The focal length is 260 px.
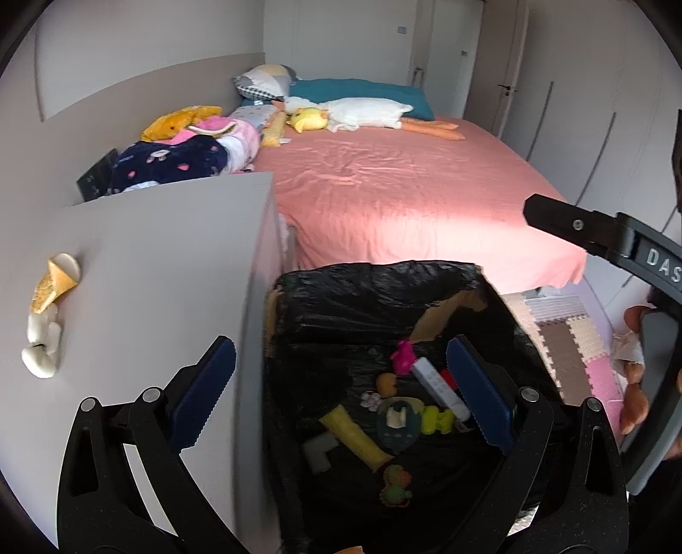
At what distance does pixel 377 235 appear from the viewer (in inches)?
32.48

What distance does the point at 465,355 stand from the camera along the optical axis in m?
0.091

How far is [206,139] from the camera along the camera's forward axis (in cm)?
48.8

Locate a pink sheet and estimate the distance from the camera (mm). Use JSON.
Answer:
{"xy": [405, 192], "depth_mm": 886}

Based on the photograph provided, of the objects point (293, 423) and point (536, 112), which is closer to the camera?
point (293, 423)

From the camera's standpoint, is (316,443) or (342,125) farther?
(342,125)

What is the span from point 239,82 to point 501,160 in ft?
5.470

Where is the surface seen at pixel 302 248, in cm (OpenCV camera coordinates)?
(-12.7, -7.8, 81.8)

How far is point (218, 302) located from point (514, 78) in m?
2.790

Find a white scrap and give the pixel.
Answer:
[41, 345]

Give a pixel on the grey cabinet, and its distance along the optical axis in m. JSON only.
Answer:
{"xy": [162, 264], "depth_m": 0.232}

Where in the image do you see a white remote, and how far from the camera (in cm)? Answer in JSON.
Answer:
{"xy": [439, 386], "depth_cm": 41.8}

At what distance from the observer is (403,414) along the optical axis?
39.5 centimetres

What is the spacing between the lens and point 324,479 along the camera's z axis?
0.317 meters

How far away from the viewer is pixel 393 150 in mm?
1132

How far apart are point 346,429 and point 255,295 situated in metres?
0.283

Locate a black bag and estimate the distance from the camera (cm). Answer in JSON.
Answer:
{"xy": [375, 273], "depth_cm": 36.7}

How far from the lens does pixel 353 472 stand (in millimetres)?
329

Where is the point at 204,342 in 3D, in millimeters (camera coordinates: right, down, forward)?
(-110, 55, 183)

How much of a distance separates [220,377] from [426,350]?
0.472 m

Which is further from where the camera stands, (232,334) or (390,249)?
(390,249)

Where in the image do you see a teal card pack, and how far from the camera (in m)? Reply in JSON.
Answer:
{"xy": [399, 426], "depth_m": 0.382}

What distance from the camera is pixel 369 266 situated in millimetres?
370
